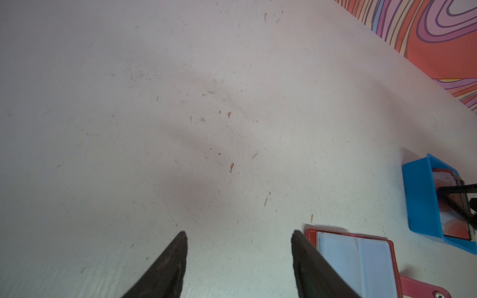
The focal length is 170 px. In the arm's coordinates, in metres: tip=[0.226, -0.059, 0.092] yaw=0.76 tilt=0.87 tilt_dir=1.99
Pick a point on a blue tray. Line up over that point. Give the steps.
Blue tray: pixel (419, 187)
Spot straight below the gripper: (207, 228)
Offset right in the picture ≈ 0.336 m
Offset up in the picture ≈ 0.045 m
Picture right, in the arm's axes = (cos(yaw), sin(yaw)) = (cos(0.76), sin(0.76)) = (0.725, 0.689)
Picture up, in the arm's axes = (-sin(yaw), cos(yaw)) = (-0.689, 0.725)
Move = offset right × picture right + offset up × picture up = 0.336 × (0.725, 0.689) + 0.045 × (-0.689, 0.725) = (0.213, 0.264) m
Goal = tip + move = (0.226, -0.059) + (0.213, 0.264) = (0.439, 0.205) m
Length of the move = √(0.213² + 0.264²) = 0.339 m
Lined up before moving (within 0.02 m)? 0.339 ≥ 0.02, so no
